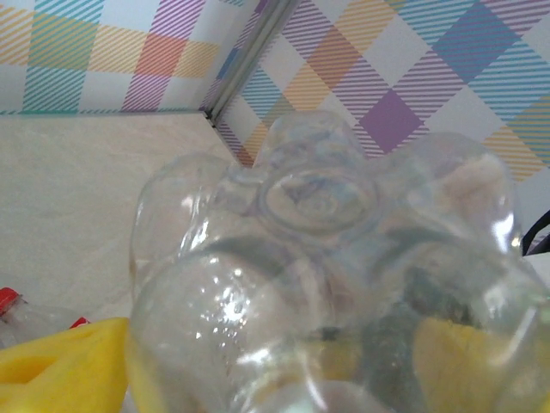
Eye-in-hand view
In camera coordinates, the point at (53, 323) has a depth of 393 mm.
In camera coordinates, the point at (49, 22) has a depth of 473 mm.
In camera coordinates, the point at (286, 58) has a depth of 739 mm.
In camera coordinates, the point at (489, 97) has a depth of 538 mm.
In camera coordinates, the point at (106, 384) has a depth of 79 mm.
